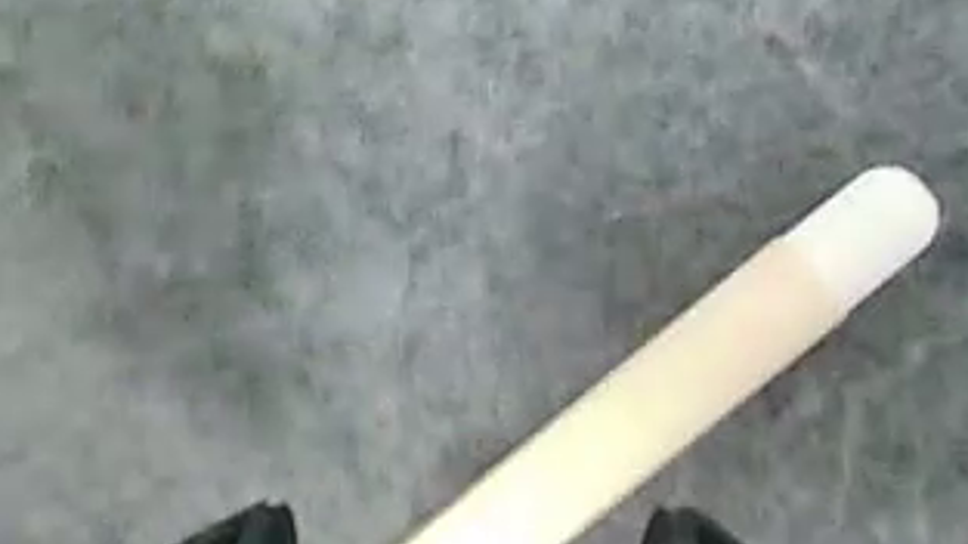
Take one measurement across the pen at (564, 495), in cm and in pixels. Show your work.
True span ≈ 1.3 cm
Endpoints: (521, 442), (590, 526)
Apparent span = √((590 - 521)² + (526 - 442)²) = 109 px
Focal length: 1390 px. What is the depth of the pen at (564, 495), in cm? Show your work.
Distance = focal length × true span / apparent span = 1390 × 1.3 / 109 = 16.6 cm
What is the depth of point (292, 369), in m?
0.177
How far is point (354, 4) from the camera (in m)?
0.178
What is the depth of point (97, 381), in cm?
18.2
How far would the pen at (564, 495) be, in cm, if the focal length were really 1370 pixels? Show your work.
Distance = focal length × true span / apparent span = 1370 × 1.3 / 109 = 16.3 cm
